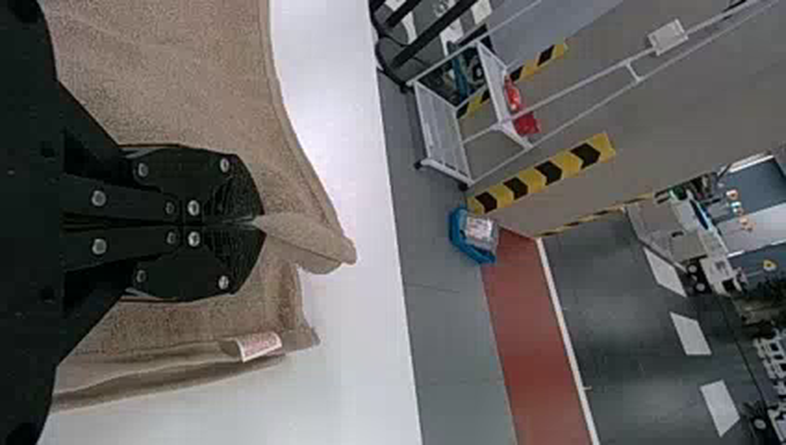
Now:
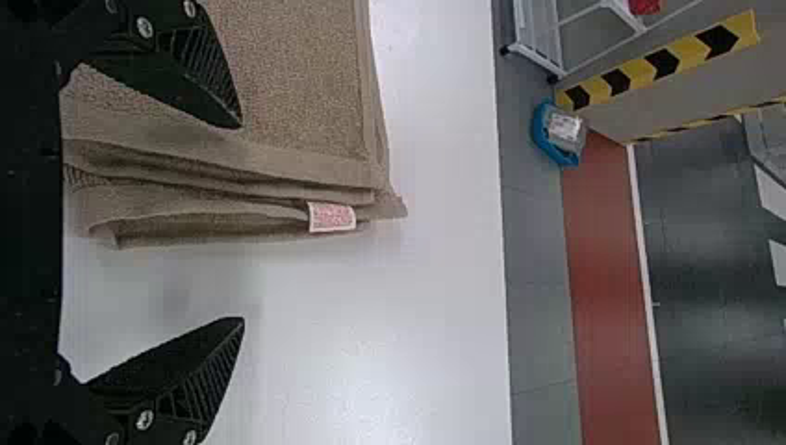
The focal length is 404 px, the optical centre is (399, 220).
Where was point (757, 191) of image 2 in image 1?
[650, 270]
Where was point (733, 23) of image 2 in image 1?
[595, 141]
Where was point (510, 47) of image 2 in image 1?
[423, 162]
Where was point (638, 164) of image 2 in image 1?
[549, 254]
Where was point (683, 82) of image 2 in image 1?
[568, 186]
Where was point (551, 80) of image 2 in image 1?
[462, 188]
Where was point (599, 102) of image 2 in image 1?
[505, 205]
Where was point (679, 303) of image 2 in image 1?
[608, 383]
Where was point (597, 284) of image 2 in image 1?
[530, 374]
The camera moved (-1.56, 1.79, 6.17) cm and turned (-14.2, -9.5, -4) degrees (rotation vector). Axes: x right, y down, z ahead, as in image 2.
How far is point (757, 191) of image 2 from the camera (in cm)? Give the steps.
Same point in image 1: (650, 270)
Lens distortion: small
With the camera's turn undone = (650, 270) rotated by (14.2, 9.5, 4) degrees = (751, 191)
Disparity in x = 751 - 757 = -6 px, too small to triangulate
Estimated depth ≈ 492.2 cm
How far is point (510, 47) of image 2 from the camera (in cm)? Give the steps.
Same point in image 1: (423, 162)
Lens distortion: small
With the camera's turn undone = (423, 162) rotated by (14.2, 9.5, 4) degrees = (504, 55)
Disparity in y = 55 - 47 = 8 px, too small to triangulate
Estimated depth ≈ 186.1 cm
